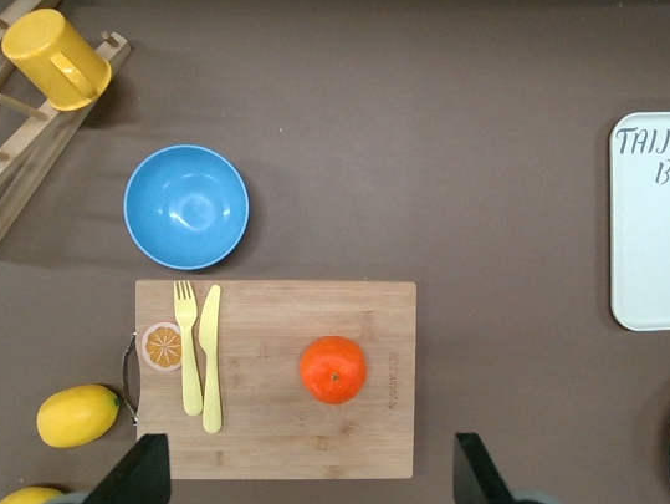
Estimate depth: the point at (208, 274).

58.2 cm

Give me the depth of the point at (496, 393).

58.9 cm

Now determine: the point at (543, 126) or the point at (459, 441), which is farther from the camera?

the point at (543, 126)

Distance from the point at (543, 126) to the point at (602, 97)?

8.2 cm

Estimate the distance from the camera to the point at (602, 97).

58.9 cm

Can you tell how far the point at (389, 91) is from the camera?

58.6 cm

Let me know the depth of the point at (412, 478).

58.7 cm

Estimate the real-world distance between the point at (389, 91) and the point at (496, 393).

39.4 cm

